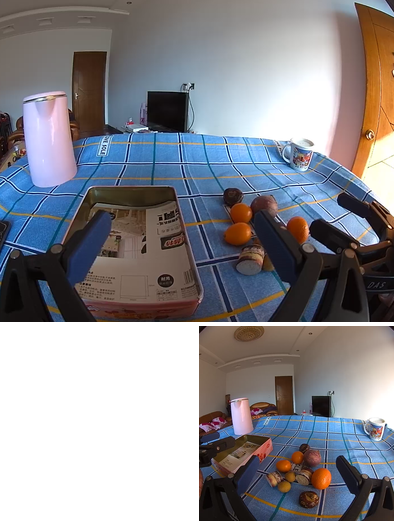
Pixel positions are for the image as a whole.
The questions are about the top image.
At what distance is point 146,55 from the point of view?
2288 mm

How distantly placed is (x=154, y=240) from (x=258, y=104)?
140.0 cm

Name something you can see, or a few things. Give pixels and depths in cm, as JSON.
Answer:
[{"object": "tin", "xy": [141, 251], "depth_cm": 20.1}]

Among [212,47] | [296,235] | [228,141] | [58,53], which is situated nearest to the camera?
[296,235]

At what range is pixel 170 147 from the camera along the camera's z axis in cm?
51.5

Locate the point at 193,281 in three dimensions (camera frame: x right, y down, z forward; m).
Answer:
(-0.001, 0.138, 0.164)

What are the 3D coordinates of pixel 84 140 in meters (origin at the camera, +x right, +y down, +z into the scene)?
(-0.358, -0.066, 0.466)

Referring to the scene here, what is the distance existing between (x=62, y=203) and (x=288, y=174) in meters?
0.601

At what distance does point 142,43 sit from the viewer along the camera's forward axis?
231.1 centimetres

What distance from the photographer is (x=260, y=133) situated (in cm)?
140.6

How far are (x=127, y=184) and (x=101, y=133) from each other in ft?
13.168

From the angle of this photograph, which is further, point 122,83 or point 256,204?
point 122,83

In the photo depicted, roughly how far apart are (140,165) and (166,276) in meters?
0.323

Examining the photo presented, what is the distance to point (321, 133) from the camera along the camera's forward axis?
103.3cm

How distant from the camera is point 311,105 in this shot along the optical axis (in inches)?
40.83

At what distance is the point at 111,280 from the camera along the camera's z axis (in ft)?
0.486

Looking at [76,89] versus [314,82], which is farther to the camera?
[76,89]

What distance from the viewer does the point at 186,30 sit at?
1.639m
